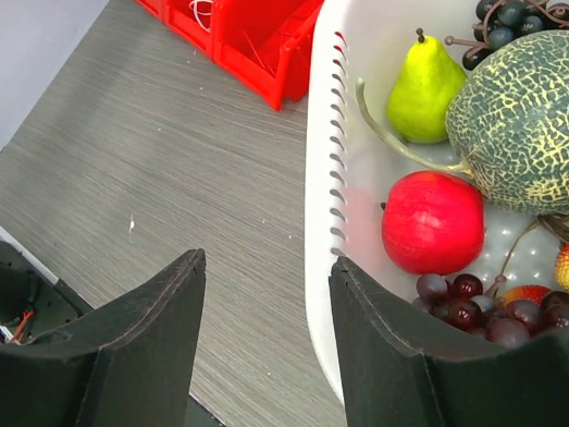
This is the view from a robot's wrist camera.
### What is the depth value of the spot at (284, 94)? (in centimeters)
43 centimeters

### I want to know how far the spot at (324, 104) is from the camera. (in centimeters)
26 centimeters

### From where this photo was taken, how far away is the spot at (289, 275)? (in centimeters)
39 centimeters

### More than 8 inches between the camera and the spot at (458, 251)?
yes

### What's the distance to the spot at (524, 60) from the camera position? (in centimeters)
25 centimeters

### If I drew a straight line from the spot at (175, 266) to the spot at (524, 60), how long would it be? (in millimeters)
241 millimeters

